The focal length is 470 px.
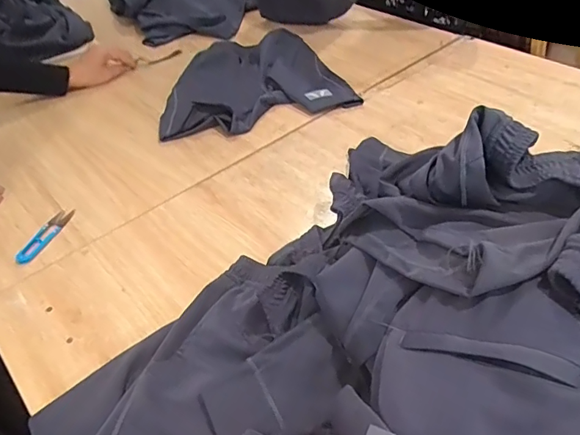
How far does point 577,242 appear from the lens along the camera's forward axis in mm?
359

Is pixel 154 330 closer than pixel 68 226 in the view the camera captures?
Yes

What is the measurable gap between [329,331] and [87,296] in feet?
1.144

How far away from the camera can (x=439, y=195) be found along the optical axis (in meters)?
0.450

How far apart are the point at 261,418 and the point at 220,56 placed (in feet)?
2.746

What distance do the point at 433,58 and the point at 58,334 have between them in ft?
3.140

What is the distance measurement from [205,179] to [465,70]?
638 mm

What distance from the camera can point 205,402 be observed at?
1.569 feet

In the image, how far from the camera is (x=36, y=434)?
49.6 centimetres

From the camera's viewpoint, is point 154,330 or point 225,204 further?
point 225,204

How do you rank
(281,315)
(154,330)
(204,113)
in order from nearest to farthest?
1. (281,315)
2. (154,330)
3. (204,113)

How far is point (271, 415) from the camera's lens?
0.455 metres

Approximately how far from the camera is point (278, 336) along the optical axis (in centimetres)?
49.8

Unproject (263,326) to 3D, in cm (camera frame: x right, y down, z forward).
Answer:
(-3.0, 12.3, 52.7)

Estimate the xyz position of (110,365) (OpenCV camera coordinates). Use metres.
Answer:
(-0.207, 0.171, 0.539)

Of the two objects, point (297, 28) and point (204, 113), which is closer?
point (204, 113)

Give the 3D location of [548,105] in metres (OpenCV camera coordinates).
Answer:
(0.507, -0.220, 0.912)

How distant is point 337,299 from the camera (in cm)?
46.6

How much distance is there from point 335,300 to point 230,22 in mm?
1146

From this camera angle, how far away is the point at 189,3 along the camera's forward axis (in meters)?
1.258

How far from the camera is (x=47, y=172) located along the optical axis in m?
0.802

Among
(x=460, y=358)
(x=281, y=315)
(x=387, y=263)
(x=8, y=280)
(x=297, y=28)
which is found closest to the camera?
(x=460, y=358)

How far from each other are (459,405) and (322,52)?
97.7 centimetres
